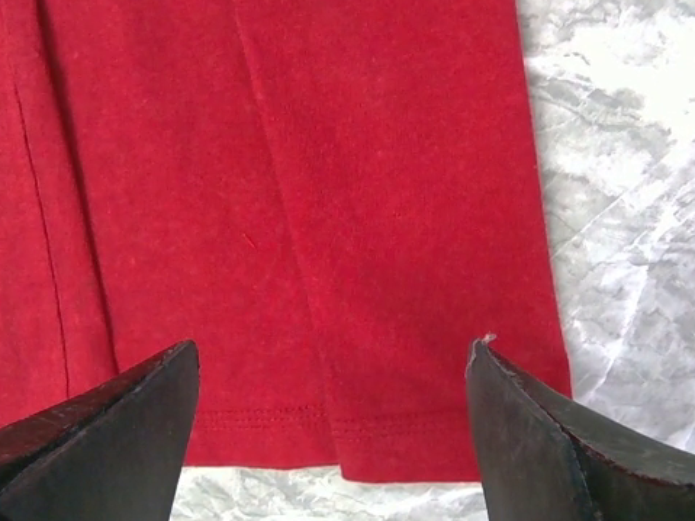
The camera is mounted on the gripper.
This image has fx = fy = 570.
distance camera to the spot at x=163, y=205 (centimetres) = 21.7
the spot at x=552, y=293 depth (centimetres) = 18.9
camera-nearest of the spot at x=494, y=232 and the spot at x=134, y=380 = spot at x=134, y=380
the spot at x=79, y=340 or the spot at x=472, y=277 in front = spot at x=472, y=277
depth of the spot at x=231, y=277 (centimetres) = 21.7
